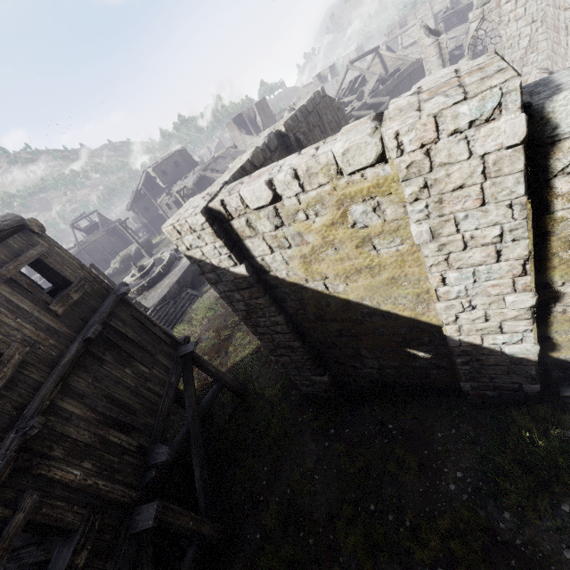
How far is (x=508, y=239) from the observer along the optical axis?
12.6ft

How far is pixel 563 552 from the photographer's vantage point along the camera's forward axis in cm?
443

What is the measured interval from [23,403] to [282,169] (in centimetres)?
635

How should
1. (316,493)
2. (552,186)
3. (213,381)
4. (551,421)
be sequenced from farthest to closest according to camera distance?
1. (213,381)
2. (316,493)
3. (551,421)
4. (552,186)

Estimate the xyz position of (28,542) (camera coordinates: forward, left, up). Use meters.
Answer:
(6.84, 6.14, -6.18)

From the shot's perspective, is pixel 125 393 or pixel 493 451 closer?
pixel 493 451

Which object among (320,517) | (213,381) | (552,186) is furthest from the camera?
(213,381)

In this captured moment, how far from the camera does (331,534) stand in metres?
6.72

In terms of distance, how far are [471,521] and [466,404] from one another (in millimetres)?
2366

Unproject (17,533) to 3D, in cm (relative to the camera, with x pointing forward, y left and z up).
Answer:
(437, 410, -382)

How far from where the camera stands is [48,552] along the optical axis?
20.0 feet

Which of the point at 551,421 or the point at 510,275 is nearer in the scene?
the point at 510,275

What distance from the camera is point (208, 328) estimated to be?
704 inches

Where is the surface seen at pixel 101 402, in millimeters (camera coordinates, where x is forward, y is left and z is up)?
(6492, 4169, -2668)

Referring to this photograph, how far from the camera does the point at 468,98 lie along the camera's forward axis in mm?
2965

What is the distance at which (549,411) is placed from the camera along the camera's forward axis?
18.5ft

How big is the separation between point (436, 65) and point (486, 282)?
19045 mm

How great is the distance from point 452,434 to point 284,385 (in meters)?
5.97

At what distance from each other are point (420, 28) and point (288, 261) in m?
19.2

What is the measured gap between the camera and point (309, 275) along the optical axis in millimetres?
5934

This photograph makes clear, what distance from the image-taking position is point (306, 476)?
785 cm

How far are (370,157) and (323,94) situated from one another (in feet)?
35.5
